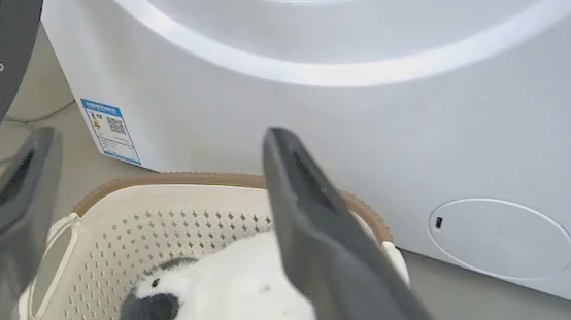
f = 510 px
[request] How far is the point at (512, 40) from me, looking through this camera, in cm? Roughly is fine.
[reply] Roughly 38 centimetres from the viewpoint.
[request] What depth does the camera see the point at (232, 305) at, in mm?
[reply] About 444 millimetres.
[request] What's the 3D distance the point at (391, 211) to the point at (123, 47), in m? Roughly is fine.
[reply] It's about 0.32 metres.
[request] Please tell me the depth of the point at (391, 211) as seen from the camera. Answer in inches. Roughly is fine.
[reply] It's about 21 inches away.
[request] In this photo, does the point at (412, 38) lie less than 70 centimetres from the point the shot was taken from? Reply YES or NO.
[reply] YES
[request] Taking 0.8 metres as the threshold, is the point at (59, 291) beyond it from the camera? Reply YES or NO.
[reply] NO
